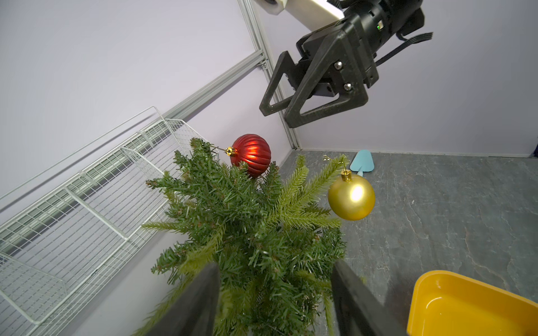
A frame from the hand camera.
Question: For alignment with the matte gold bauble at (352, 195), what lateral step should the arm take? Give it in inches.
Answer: right 3.9 inches

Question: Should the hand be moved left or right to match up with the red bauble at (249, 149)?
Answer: left

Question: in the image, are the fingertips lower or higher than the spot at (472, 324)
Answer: higher

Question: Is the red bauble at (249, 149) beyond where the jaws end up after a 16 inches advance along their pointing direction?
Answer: no

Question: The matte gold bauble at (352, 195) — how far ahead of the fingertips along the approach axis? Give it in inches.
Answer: 5.2 inches

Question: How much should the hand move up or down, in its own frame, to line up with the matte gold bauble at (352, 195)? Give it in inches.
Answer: down 1.9 inches

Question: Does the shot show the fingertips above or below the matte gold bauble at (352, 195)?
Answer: below

